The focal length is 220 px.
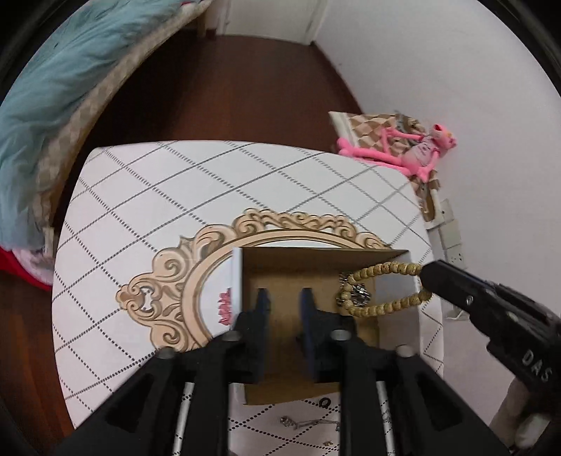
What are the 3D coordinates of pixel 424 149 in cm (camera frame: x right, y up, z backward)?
(51.1, 31.7, -60.0)

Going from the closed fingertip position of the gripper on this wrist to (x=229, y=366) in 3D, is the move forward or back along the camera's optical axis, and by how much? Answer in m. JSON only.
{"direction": "back", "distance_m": 0.062}

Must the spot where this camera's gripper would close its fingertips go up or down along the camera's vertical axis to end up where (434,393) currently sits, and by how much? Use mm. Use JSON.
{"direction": "down", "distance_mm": 16}

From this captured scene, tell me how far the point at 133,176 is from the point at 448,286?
0.34 metres

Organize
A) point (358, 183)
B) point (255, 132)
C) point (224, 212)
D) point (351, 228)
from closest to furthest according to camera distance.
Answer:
point (224, 212), point (351, 228), point (358, 183), point (255, 132)

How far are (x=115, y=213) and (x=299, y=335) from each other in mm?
256

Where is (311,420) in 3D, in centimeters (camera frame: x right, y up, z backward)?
(3.5, -20.7, -17.9)

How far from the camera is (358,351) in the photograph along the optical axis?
0.07 m

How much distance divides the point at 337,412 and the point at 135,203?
34.9 cm

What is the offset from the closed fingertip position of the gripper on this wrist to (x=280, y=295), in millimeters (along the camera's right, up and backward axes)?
(-1, -25, -90)

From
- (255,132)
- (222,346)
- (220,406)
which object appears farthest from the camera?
(255,132)

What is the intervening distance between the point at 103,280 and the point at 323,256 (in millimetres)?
239

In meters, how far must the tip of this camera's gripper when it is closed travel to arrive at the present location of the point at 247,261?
0.07

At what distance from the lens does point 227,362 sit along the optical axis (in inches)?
2.65

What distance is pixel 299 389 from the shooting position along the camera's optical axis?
15.0 cm

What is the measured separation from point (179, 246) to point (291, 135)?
0.89 metres

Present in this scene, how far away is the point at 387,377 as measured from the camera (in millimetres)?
62

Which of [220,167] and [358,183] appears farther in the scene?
[358,183]

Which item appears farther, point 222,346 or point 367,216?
point 367,216

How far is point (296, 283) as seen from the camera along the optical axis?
0.23 meters

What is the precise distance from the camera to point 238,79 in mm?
1022

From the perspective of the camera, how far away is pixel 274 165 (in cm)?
28.0

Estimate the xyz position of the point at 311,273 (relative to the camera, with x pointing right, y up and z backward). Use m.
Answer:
(0.034, -0.039, -0.237)

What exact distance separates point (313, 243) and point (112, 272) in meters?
0.24

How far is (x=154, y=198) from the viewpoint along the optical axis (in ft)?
0.73

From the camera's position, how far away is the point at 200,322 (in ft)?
0.64

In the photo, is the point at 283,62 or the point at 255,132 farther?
the point at 283,62
